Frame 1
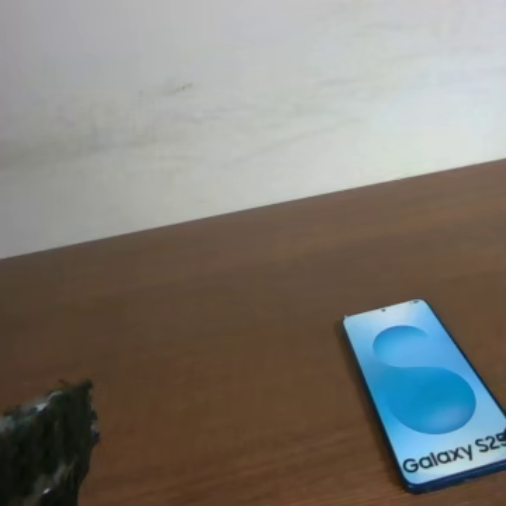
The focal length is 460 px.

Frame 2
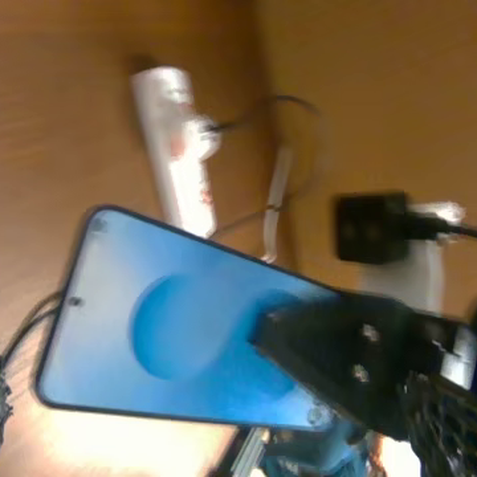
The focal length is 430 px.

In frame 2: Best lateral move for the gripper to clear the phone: right.
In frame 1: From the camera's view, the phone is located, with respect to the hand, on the right.
